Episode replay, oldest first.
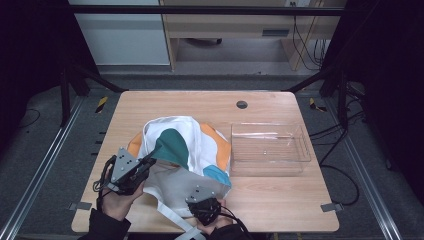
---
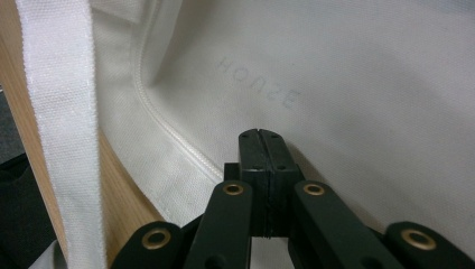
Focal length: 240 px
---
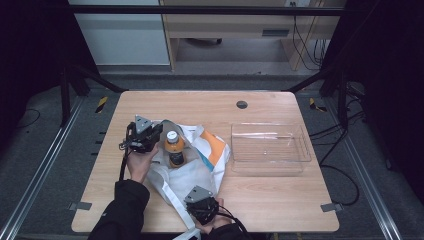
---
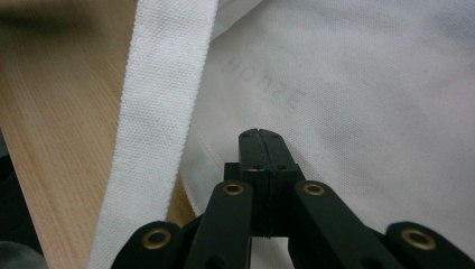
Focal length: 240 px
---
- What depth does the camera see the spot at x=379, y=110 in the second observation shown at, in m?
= 0.112
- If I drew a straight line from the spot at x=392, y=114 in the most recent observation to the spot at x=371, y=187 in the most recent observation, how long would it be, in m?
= 0.034
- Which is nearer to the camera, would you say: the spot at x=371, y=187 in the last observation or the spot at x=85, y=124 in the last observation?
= spot at x=371, y=187 in the last observation
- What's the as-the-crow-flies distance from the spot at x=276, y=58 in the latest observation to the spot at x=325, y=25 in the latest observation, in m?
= 0.029
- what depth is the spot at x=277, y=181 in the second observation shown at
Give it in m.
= 0.076
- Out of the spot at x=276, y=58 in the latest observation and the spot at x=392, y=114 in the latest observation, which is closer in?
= spot at x=392, y=114 in the latest observation
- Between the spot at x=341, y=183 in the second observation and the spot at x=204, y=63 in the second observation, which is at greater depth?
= spot at x=204, y=63 in the second observation
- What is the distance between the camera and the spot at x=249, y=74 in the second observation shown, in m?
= 0.128
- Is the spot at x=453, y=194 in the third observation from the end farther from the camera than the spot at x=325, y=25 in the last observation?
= No
